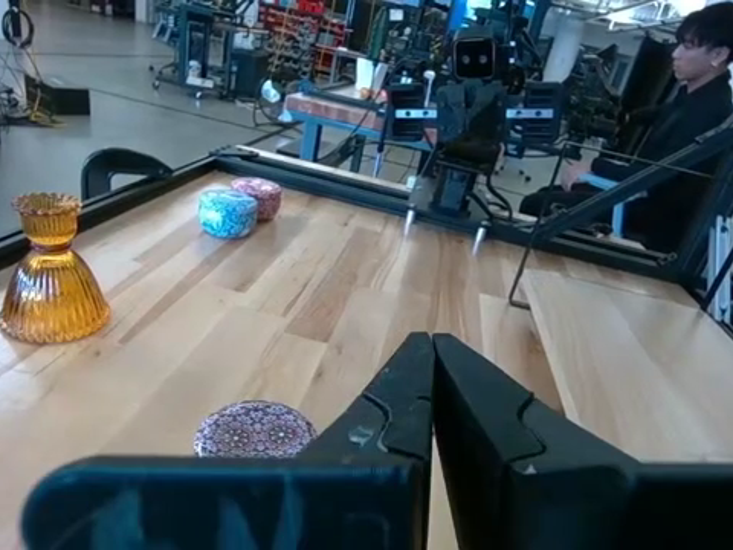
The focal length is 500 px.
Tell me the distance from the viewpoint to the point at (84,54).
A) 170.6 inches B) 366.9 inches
A) 170.6 inches

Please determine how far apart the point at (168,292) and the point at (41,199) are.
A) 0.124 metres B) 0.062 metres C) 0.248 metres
A) 0.124 metres

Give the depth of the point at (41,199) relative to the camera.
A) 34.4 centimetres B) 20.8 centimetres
A) 34.4 centimetres

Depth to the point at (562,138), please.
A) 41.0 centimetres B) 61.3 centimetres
B) 61.3 centimetres

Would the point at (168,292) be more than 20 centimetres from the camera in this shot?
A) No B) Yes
B) Yes

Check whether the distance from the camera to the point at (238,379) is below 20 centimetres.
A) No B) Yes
A) No

